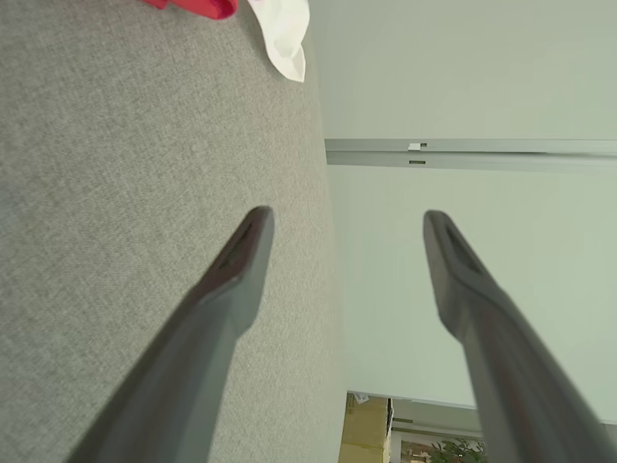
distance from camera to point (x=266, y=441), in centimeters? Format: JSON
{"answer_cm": 27.5}
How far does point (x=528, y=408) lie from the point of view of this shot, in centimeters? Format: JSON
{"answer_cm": 5.9}
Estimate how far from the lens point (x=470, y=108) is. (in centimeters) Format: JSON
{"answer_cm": 61.9}
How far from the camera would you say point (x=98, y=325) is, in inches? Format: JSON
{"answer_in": 5.0}
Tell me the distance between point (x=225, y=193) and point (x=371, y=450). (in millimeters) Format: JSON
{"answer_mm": 1199}
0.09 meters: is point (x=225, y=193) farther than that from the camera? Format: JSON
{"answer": true}
